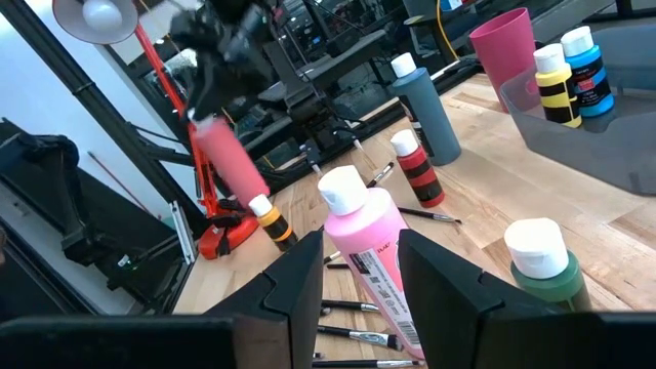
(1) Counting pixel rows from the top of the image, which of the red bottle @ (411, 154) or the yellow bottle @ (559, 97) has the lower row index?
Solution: the yellow bottle
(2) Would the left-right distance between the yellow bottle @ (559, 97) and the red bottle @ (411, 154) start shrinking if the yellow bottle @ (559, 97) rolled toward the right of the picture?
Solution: no
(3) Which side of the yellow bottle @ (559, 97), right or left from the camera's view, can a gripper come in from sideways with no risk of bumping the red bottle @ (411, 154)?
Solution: right
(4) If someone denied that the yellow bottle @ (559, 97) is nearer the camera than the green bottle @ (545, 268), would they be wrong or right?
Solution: right
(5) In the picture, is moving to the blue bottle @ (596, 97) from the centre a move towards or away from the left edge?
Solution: away from
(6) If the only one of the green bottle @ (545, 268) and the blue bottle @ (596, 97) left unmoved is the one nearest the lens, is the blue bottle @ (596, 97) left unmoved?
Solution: no
